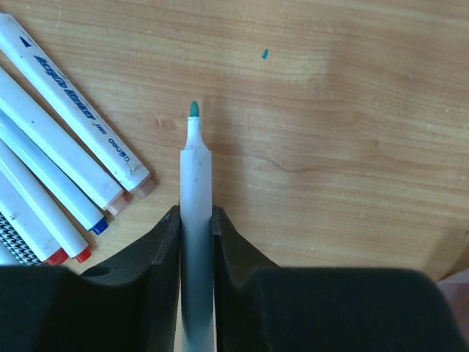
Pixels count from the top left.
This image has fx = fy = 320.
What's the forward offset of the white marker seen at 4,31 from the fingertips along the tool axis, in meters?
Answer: 0.041
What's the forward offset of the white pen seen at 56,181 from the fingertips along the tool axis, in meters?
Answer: 0.007
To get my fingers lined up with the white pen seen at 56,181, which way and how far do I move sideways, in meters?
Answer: left 0.063
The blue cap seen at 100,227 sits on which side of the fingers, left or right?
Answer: left
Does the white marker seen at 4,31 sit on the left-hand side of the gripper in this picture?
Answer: yes
